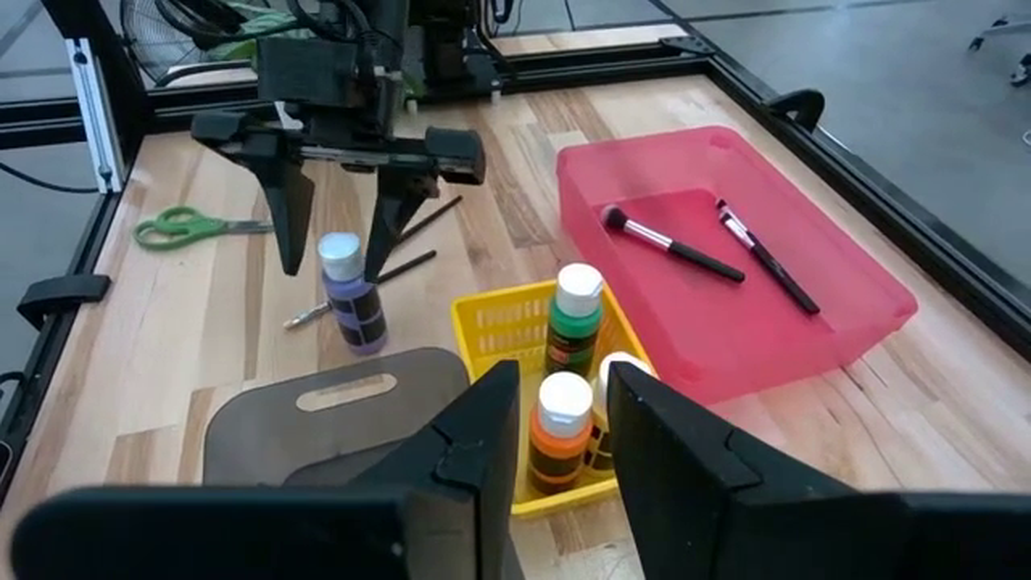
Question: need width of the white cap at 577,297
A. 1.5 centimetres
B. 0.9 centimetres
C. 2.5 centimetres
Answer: C

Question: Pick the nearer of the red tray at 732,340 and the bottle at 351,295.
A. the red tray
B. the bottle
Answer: B

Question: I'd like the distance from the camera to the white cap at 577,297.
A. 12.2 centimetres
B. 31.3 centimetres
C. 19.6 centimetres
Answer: B

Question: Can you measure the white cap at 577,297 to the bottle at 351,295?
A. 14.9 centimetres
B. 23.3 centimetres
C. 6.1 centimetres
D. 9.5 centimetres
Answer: A

